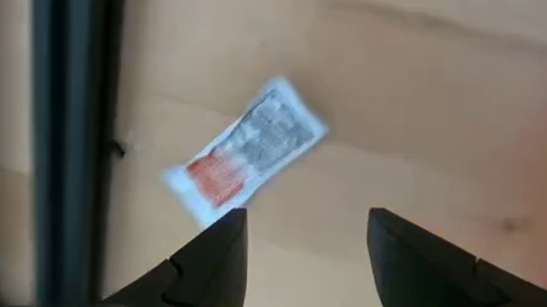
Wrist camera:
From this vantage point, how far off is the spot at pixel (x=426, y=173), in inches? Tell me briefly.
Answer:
Measured from the camera, the spot at pixel (x=426, y=173) is 5.4 in away.
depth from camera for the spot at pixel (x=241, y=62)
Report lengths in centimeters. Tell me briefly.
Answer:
The distance between the lens and the spot at pixel (x=241, y=62) is 13.3 cm.
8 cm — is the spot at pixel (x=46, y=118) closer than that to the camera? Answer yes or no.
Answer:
No
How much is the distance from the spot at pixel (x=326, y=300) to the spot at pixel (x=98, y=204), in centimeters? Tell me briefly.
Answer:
The distance from the spot at pixel (x=326, y=300) to the spot at pixel (x=98, y=204) is 9.8 cm.
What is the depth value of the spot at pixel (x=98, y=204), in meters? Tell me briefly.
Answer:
Relative to the camera, the spot at pixel (x=98, y=204) sits at a depth of 0.151 m.
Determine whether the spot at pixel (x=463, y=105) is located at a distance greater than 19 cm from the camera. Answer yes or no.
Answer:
No
